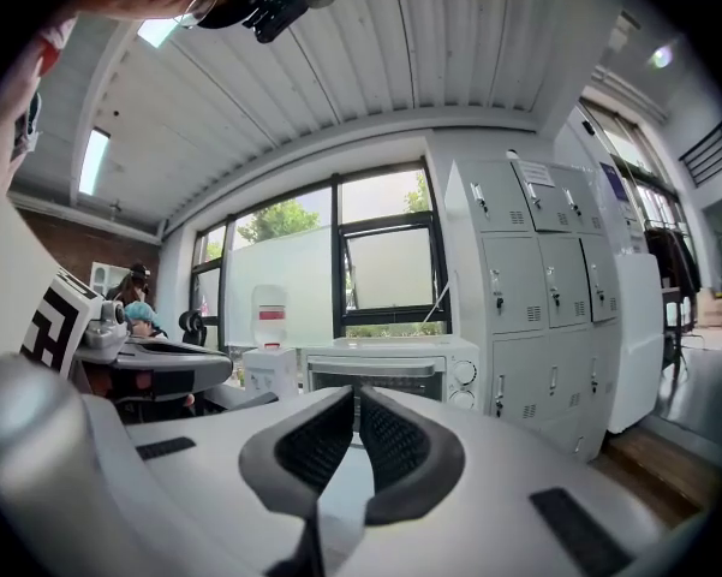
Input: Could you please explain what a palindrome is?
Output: A palindrome is a word or phrase that reads the same forwards and backwards, such as "level".
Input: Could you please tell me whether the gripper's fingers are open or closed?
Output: Nearly closed
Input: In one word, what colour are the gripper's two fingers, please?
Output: Black
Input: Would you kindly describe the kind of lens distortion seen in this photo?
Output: Strong wide-angle fisheye distortion
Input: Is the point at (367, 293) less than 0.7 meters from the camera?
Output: Nope
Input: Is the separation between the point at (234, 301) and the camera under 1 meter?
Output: Nope
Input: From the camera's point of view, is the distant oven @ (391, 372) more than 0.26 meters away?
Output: Yep
